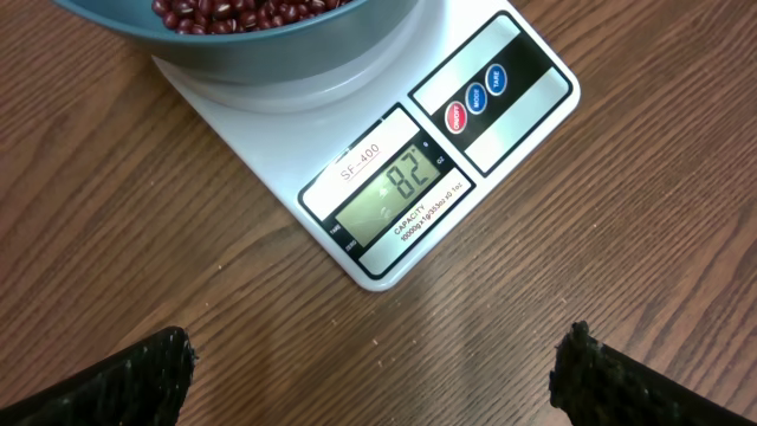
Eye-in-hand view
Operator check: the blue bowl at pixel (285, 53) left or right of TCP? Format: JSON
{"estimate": "left"}
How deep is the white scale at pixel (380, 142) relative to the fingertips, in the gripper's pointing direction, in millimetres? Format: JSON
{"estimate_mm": 108}
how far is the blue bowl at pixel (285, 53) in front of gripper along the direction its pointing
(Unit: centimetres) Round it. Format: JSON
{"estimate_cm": 6}
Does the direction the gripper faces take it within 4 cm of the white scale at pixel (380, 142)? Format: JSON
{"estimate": true}
